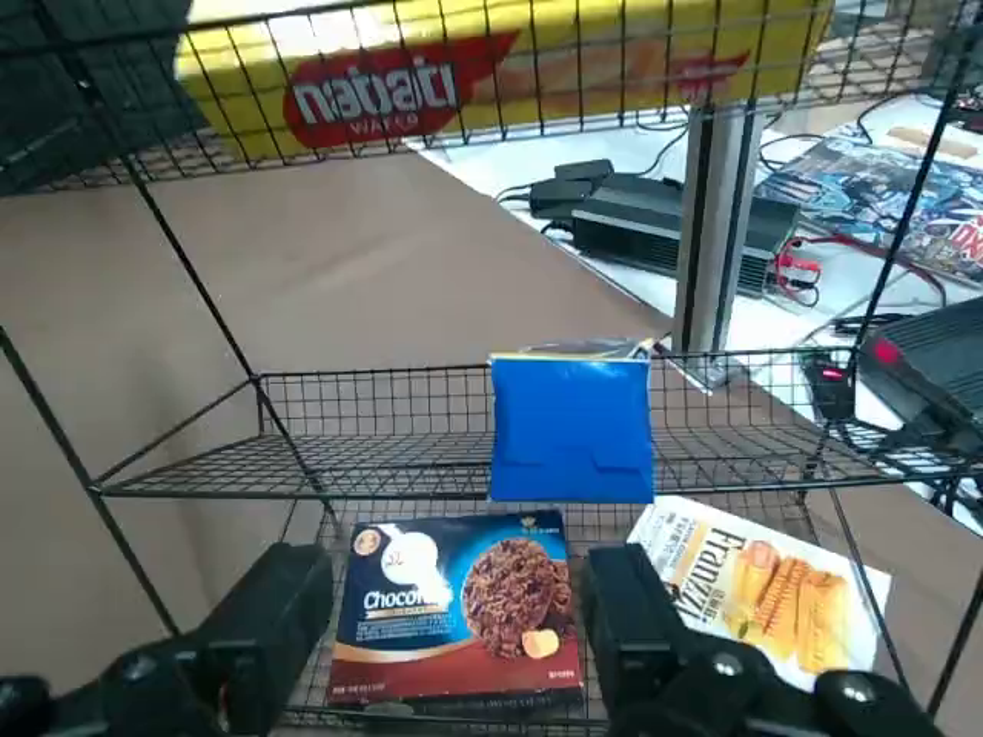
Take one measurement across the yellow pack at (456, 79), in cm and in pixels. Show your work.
True size ≈ 19.0 cm
Edges: (180, 79), (799, 79)
Size in the image = 799 - 180 = 619 px
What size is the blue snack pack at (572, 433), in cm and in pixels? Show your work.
True size ≈ 5.3 cm
Edges: (572, 349), (572, 501)
Size in the image = 501 - 349 = 152 px
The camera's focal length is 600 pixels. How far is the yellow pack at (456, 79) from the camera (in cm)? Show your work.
Depth = focal length · true size / size in the image = 600 · 19.0 / 619 = 18.4 cm
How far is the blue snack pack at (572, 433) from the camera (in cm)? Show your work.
Depth = focal length · true size / size in the image = 600 · 5.3 / 152 = 20.9 cm
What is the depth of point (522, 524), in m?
0.428
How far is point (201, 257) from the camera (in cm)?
90.9
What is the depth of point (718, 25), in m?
0.166
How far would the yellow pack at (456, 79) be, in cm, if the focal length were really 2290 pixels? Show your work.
Depth = focal length · true size / size in the image = 2290 · 19.0 / 619 = 70.3 cm
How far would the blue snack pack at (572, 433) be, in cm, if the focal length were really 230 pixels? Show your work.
Depth = focal length · true size / size in the image = 230 · 5.3 / 152 = 8.0 cm
